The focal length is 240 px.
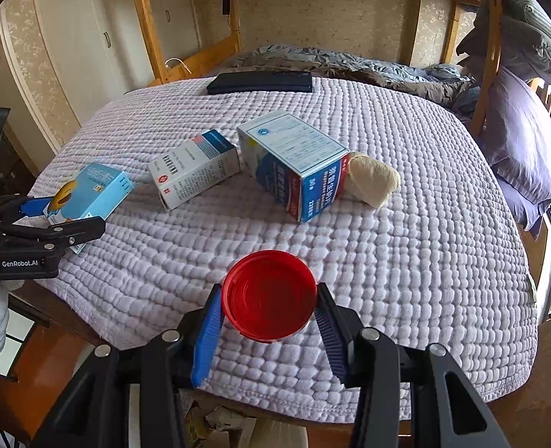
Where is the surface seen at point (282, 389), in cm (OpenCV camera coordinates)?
(0.4, 9.3, 11.0)

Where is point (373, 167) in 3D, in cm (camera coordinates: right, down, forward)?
(7.3, -4.2, 16.2)

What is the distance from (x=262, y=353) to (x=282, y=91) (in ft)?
1.075

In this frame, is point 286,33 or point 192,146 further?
point 286,33

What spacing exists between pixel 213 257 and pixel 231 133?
0.152 meters

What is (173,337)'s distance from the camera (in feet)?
0.222

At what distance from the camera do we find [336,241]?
0.164 m

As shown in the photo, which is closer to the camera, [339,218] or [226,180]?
[339,218]

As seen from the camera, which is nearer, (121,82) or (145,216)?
(145,216)

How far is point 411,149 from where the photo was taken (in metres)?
0.228

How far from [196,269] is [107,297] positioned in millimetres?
79

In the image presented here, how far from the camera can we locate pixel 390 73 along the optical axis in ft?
4.393

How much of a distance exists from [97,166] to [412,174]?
0.312 metres

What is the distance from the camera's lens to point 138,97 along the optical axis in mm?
365

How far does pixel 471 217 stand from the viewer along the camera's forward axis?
0.172 m

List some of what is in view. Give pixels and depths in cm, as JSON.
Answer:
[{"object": "lilac quilted bed cover", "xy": [397, 267], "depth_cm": 15.0}, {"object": "beige wad", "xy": [374, 182], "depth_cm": 15.9}, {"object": "round red plastic cap", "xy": [270, 295], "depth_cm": 11.3}]

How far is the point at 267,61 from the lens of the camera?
1240mm

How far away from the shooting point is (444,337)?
11.6 cm
